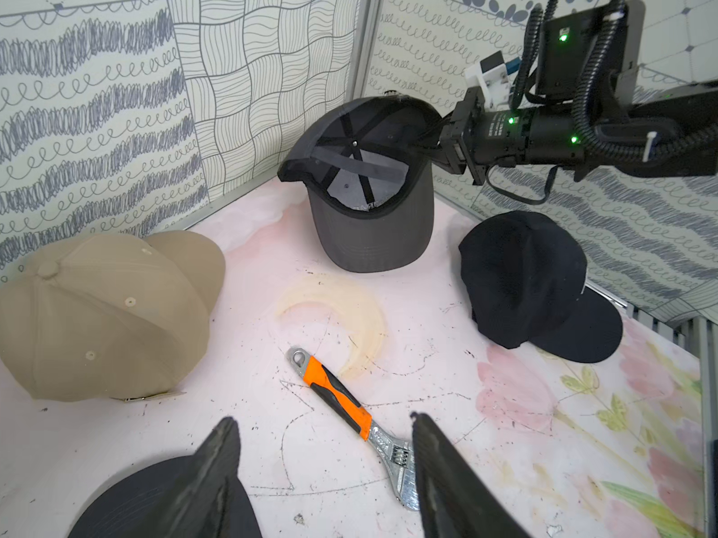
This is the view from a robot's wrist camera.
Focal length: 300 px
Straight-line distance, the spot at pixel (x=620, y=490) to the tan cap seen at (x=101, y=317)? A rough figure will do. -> 57 centimeters
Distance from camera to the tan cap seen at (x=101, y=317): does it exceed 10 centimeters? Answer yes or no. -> yes
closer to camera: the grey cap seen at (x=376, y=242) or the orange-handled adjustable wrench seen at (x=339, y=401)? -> the orange-handled adjustable wrench
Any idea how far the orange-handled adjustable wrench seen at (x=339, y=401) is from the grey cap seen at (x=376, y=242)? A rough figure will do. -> 20 centimeters
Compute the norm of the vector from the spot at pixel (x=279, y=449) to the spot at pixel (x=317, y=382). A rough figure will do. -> 7 centimeters
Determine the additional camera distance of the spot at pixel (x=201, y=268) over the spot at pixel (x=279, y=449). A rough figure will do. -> 10 centimeters
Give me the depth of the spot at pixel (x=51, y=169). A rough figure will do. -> 29 centimeters
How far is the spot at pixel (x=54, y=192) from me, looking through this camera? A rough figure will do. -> 30 centimeters
